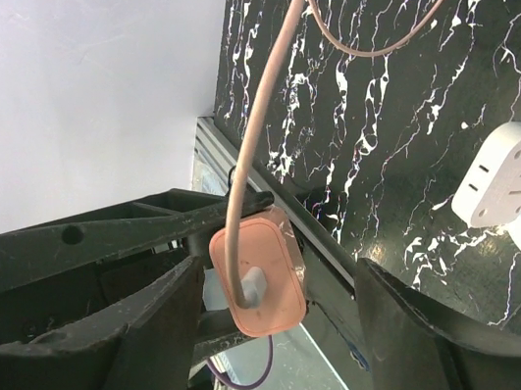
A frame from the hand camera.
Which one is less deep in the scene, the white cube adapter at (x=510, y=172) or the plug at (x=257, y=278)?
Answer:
The plug.
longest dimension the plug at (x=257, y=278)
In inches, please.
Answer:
0.5 inches.
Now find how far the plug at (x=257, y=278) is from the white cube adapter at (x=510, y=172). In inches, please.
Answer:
6.5 inches.
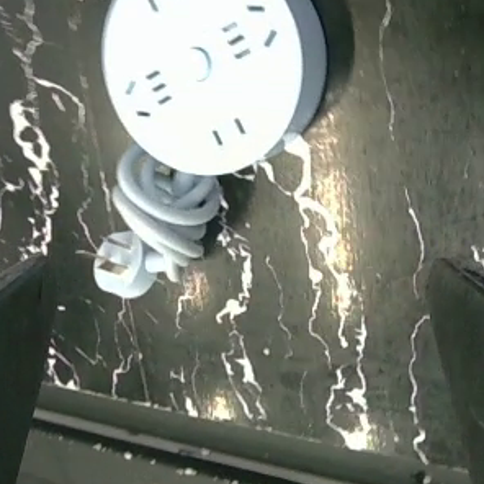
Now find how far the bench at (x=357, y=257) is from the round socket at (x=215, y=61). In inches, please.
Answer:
4.6 inches.
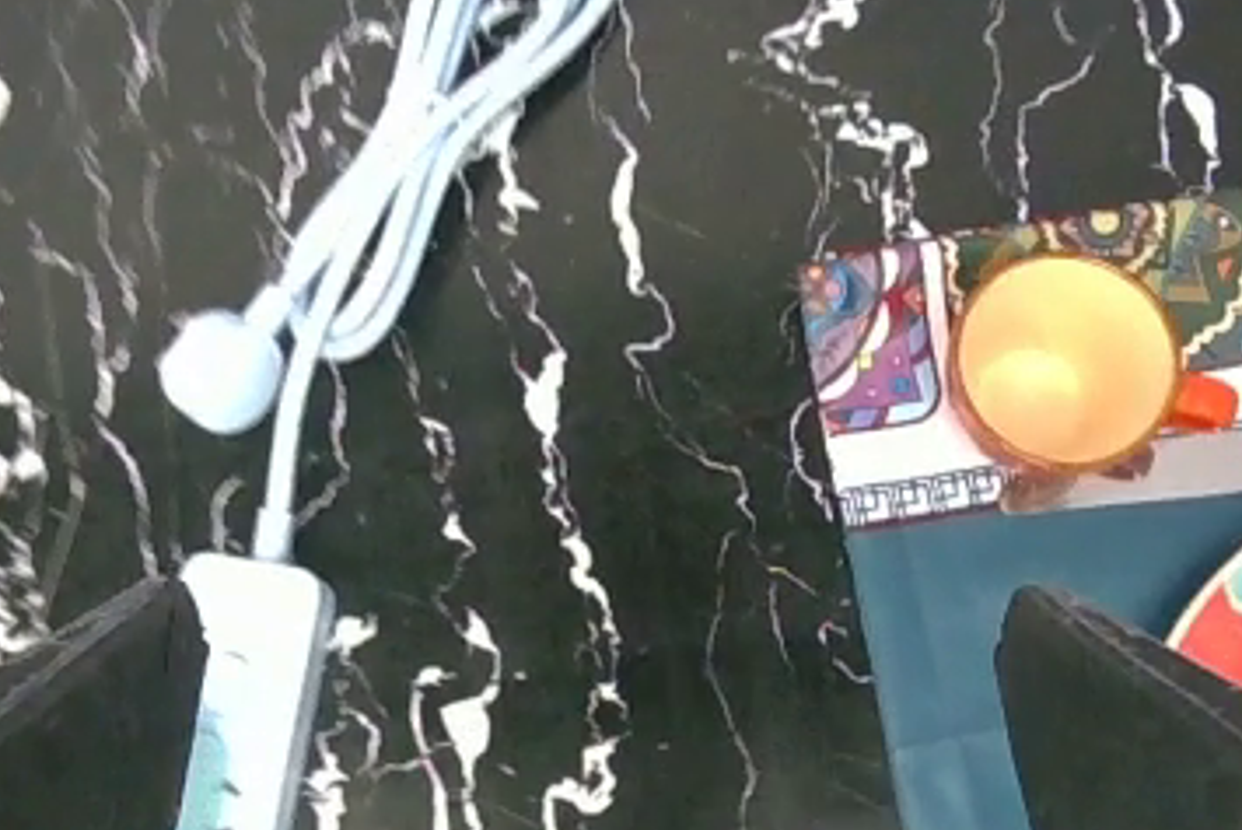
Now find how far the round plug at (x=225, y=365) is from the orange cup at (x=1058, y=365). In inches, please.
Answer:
10.0 inches.
